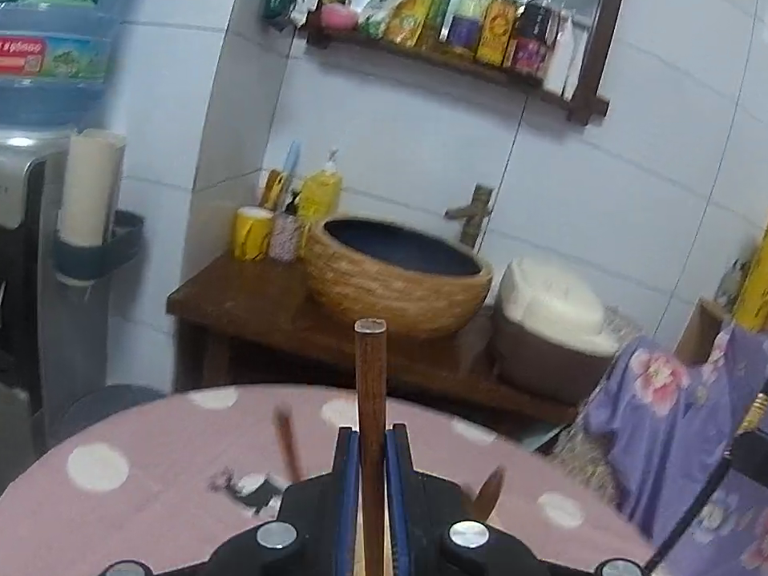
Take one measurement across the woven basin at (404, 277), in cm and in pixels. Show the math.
Actual size ≈ 35.0 cm
Edges: (305, 253), (482, 305)
Apparent size = √((482 − 305)² + (305 − 253)²) = 184 px
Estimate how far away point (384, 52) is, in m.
1.08
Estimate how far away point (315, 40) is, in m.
1.06
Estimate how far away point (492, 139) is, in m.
1.14
